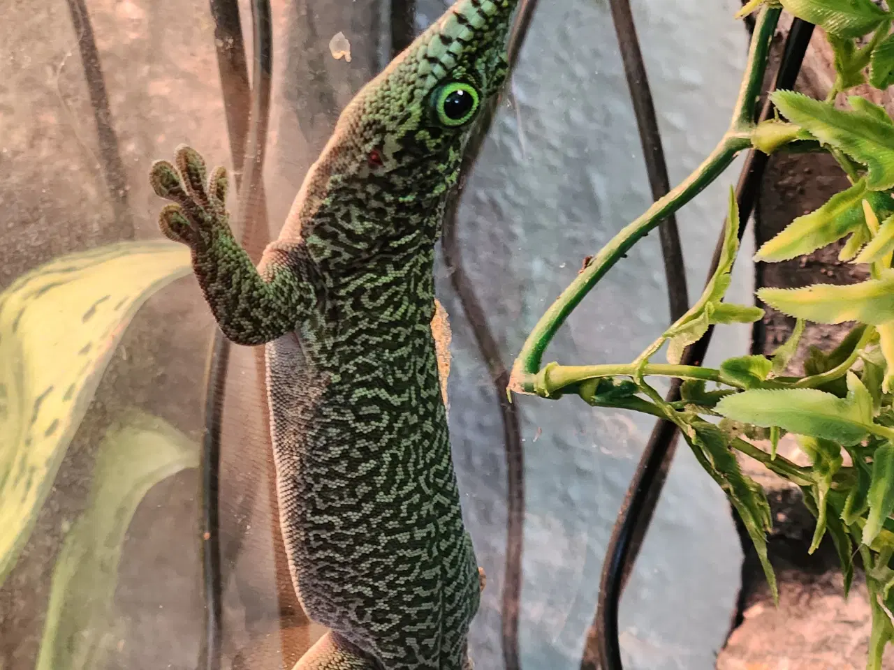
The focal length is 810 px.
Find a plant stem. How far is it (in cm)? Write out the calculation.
Pixel: (654, 211)
Edges: (510, 388), (778, 10)
Apparent size = √((778 − 510)² + (388 − 10)²) = 463 px
True size ≈ 9.1 cm
Depth = focal length × true size / apparent size = 810 × 9.1 / 463 = 15.9 cm
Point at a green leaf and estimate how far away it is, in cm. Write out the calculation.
Pixel: (734, 488)
Edges: (696, 418), (777, 600)
Apparent size = √((777 − 696)² + (600 − 418)²) = 199 px
True size ≈ 3.3 cm
Depth = focal length × true size / apparent size = 810 × 3.3 / 199 = 13.4 cm
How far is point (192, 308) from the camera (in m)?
0.179
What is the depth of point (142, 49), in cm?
15.9
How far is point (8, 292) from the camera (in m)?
0.142
